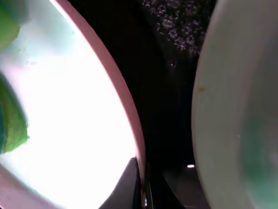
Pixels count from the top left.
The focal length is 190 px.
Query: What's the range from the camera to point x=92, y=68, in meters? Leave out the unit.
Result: 0.092
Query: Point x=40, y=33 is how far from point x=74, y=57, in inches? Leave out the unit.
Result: 0.9
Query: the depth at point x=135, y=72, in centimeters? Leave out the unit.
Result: 8.8
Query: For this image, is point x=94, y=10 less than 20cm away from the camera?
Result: yes
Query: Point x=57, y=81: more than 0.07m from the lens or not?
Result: yes
